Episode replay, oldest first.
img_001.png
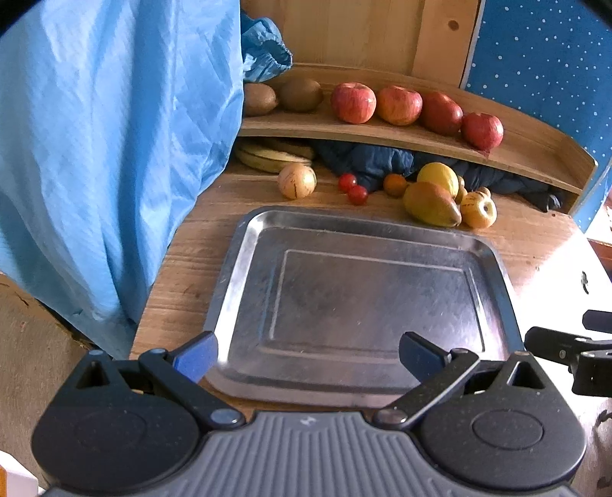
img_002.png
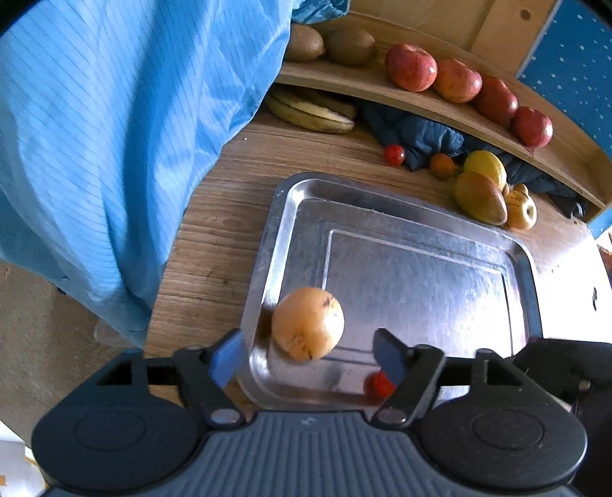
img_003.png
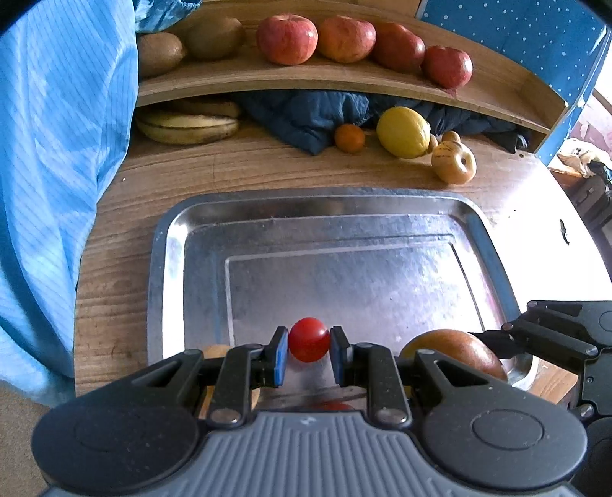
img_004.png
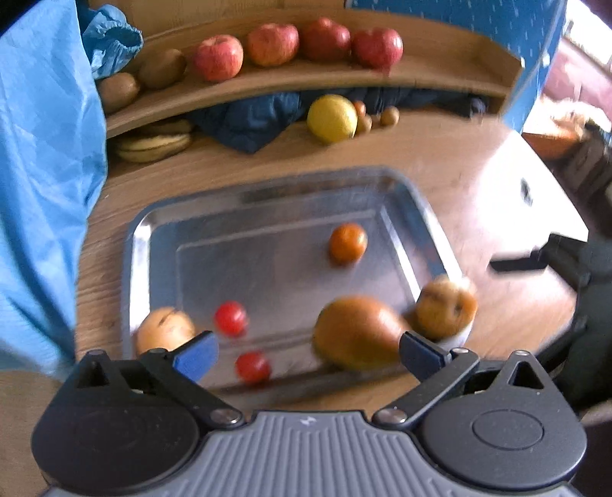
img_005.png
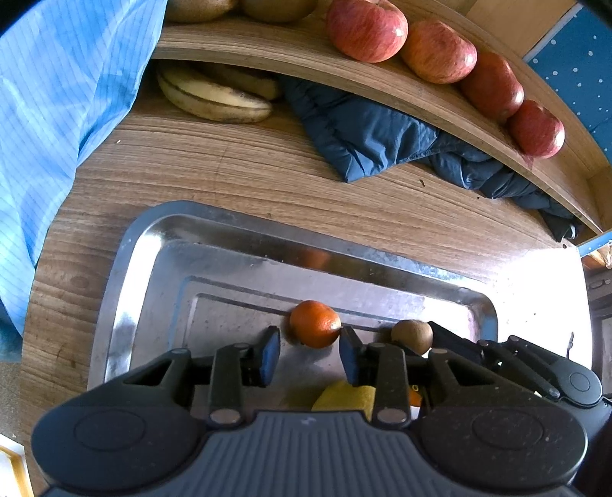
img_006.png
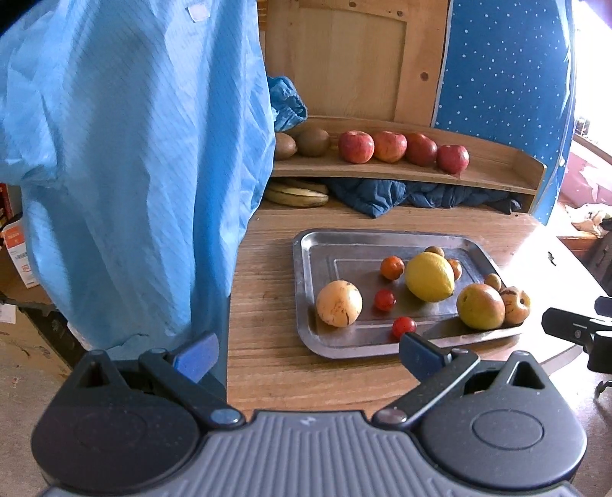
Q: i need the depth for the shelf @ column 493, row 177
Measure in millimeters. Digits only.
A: 527
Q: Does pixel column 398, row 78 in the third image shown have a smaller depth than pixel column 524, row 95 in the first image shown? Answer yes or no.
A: Yes
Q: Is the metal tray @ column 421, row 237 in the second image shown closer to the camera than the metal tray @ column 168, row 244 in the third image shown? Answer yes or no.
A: No
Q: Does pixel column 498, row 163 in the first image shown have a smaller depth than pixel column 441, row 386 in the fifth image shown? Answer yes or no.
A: No
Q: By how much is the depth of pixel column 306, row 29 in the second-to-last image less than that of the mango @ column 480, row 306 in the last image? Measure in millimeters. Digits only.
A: 87
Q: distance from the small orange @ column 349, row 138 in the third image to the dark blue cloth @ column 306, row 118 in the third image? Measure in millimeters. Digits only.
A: 49
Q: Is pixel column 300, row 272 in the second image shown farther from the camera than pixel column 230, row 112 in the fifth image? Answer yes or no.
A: Yes
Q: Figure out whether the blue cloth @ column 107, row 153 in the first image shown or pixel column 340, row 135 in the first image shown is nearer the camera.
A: blue cloth @ column 107, row 153 in the first image shown
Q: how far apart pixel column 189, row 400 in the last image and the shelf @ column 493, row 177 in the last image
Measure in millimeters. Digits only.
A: 691
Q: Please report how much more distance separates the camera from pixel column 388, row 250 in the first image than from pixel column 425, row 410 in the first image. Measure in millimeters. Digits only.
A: 248
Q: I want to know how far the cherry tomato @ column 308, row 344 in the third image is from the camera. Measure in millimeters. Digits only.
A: 141
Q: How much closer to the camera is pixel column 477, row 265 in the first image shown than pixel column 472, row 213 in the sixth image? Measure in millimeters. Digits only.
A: 220
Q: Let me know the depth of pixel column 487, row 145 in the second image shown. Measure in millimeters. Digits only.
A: 322
